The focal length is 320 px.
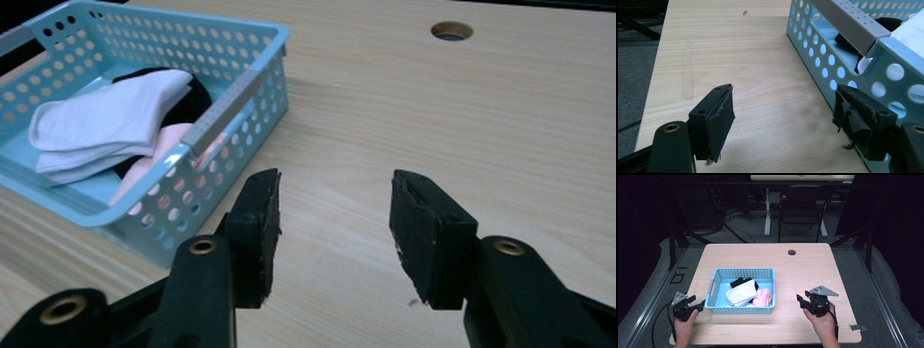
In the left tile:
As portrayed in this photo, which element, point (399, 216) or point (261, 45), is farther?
point (261, 45)

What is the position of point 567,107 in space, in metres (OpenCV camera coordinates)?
(0.240, -0.062, 0.288)

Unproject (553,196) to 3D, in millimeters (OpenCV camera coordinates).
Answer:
(186, 16, 235)

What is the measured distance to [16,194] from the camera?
290 millimetres

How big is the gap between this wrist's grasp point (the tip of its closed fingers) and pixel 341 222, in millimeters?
131

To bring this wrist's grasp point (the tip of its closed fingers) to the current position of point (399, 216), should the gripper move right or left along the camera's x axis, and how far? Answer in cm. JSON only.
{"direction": "right", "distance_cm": 1.9}

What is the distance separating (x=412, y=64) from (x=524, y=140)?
0.144 meters

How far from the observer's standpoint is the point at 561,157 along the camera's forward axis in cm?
25.6

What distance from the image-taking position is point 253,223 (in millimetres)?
73

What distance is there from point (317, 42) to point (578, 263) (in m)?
0.342

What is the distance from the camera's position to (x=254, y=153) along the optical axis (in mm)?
288

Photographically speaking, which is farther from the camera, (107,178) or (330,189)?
(107,178)

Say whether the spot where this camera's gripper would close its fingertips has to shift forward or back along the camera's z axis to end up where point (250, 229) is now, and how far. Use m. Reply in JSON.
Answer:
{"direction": "back", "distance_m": 0.039}

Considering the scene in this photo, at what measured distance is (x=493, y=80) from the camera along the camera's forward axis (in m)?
0.322

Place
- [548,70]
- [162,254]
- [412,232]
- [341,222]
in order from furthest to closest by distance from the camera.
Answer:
[548,70], [341,222], [162,254], [412,232]

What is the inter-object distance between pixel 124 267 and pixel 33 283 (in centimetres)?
6.8

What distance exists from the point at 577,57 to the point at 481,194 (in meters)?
0.226

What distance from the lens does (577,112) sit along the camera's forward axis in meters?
0.284

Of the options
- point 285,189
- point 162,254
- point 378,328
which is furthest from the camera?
point 285,189

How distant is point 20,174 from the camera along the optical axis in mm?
305

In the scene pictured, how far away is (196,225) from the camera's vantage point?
23.9 cm

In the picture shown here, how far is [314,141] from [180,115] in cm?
13.2

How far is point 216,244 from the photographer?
7.1 centimetres

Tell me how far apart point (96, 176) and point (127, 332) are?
0.927 ft

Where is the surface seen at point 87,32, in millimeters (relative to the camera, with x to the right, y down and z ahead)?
(-263, -172, 376)

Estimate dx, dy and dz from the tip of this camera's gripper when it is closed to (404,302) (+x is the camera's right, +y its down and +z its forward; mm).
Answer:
(53, 73, 87)

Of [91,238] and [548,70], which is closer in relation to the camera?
[91,238]
